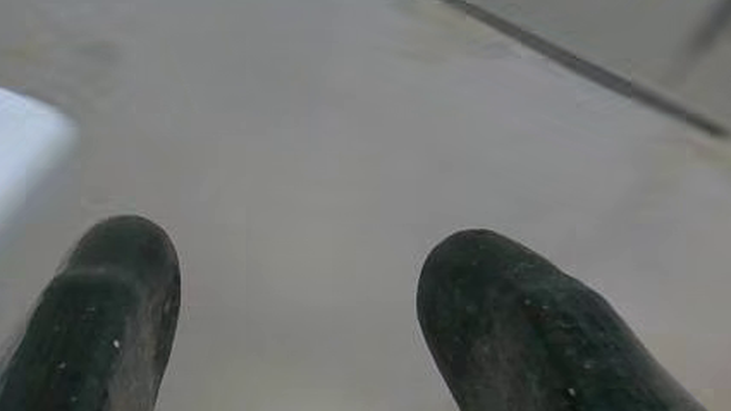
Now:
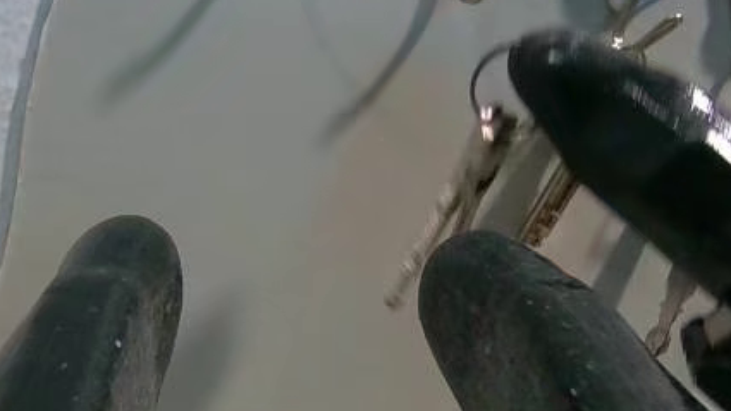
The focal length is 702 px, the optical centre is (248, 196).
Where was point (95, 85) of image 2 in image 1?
out of view
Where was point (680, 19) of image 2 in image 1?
out of view
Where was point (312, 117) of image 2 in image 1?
out of view
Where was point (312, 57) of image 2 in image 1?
out of view
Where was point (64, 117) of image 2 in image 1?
out of view
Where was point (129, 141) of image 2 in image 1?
out of view
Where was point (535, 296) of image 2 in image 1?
on the gripper
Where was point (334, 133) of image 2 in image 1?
out of view
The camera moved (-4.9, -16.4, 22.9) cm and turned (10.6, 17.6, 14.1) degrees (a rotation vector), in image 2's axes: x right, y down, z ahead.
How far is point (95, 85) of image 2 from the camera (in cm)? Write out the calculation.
Match in image 1: out of view, so can't triangulate
Estimated depth ~ 18.8 cm
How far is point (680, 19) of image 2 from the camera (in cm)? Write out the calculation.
Match in image 1: out of view, so can't triangulate
Estimated depth ~ 22.9 cm
